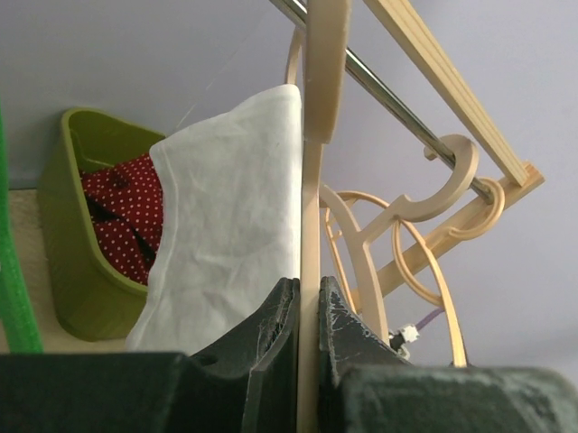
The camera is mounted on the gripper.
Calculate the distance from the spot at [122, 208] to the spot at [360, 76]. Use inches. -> 18.8
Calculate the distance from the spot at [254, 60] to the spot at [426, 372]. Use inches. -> 34.4
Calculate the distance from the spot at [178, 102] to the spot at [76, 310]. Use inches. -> 18.7
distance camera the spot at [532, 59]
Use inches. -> 24.7
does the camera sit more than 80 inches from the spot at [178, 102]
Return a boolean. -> false
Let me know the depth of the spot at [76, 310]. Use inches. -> 22.4
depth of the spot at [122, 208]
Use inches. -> 23.3
